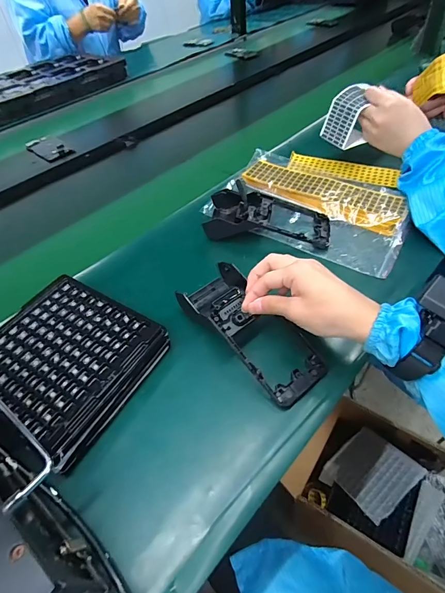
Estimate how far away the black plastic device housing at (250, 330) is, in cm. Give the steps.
Edge pixels: (176, 291), (291, 408)
Actual size: about 18.6 cm
Apparent size = sqrt((291 - 176)^2 + (408 - 291)^2) = 164 px
Focal length: about 350 px
Distance = focal length * actual size / apparent size = 350 * 18.6 / 164 = 39.7 cm
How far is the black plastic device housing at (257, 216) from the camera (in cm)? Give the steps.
Edge pixels: (202, 223), (329, 234)
Actual size: about 18.9 cm
Apparent size = sqrt((329 - 202)^2 + (234 - 223)^2) = 127 px
Distance = focal length * actual size / apparent size = 350 * 18.9 / 127 = 52.1 cm
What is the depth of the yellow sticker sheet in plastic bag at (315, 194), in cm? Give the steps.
Edge pixels: (245, 171), (405, 218)
Actual size: about 26.8 cm
Apparent size = sqrt((405 - 245)^2 + (218 - 171)^2) = 167 px
Distance = focal length * actual size / apparent size = 350 * 26.8 / 167 = 56.2 cm
